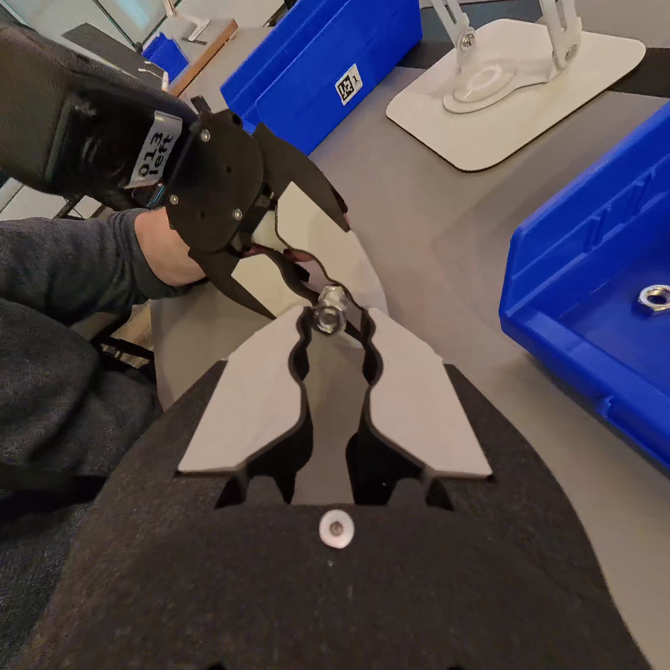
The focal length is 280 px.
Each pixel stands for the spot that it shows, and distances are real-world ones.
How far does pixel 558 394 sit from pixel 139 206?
2295 millimetres

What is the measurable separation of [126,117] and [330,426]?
0.737ft

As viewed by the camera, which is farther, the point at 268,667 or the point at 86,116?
the point at 86,116

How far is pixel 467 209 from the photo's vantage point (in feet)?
0.87

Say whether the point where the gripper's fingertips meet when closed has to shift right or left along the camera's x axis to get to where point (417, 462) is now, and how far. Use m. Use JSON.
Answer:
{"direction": "right", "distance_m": 0.018}

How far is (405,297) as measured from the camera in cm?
25.9

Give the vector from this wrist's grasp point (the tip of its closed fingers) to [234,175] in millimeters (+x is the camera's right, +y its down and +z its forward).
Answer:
(-56, -76, 10)

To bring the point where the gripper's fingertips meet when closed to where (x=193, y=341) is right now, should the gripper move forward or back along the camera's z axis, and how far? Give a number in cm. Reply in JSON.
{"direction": "forward", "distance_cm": 25.3}

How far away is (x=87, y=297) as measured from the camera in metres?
0.35

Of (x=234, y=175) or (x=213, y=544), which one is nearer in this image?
(x=213, y=544)

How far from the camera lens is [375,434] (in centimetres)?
7.0

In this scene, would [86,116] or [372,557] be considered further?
[86,116]

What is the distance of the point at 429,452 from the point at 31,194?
4.86 meters

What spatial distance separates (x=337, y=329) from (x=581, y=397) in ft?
0.52

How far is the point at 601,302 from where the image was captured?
7.20 inches

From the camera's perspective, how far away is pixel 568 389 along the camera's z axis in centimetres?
17.5

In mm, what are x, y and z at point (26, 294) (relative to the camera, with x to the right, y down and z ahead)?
(-331, -44, 301)

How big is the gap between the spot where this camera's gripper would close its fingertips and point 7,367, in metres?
0.32

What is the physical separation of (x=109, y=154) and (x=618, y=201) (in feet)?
0.74

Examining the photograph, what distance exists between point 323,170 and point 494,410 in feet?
1.42

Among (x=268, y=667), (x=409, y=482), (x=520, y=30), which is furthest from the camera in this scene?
(x=520, y=30)

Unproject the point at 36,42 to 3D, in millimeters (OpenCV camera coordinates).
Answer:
(-85, -83, 80)

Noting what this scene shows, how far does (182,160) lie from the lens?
0.16m

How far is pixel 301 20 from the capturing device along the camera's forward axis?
0.49m

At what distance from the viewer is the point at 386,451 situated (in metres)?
0.07

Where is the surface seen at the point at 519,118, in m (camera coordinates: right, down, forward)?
(0.180, -0.212, 0.275)

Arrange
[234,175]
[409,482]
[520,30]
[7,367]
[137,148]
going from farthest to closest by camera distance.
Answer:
1. [520,30]
2. [7,367]
3. [234,175]
4. [137,148]
5. [409,482]
